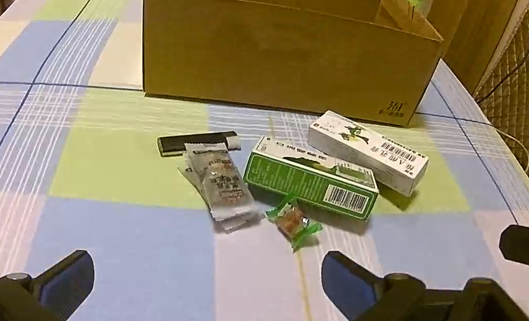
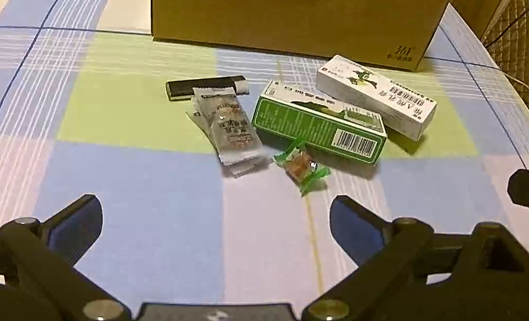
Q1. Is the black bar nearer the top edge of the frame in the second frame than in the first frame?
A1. yes

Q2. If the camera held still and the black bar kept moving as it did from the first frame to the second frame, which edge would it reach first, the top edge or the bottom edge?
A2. the top edge

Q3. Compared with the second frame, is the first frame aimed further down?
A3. no

